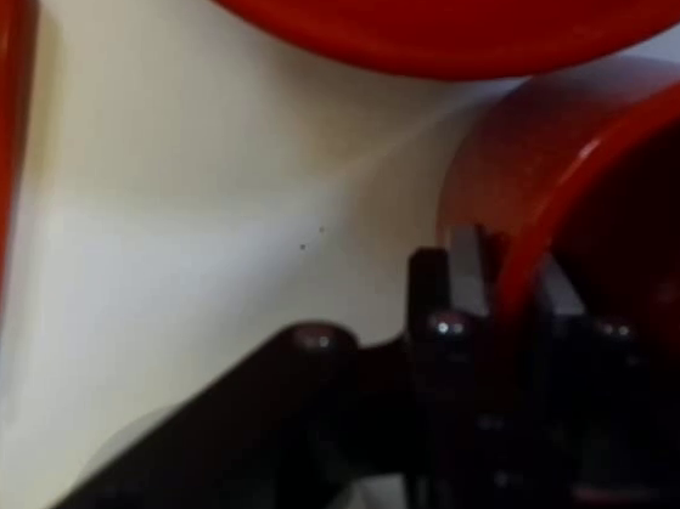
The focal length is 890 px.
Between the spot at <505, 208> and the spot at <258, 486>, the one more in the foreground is the spot at <258, 486>.
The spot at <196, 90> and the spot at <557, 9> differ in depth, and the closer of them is the spot at <557, 9>.
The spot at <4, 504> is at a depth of 0.239 m.
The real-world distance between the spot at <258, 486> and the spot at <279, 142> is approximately 0.132 m.
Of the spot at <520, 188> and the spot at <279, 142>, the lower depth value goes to the spot at <520, 188>.
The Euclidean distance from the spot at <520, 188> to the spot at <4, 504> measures 0.167 m.
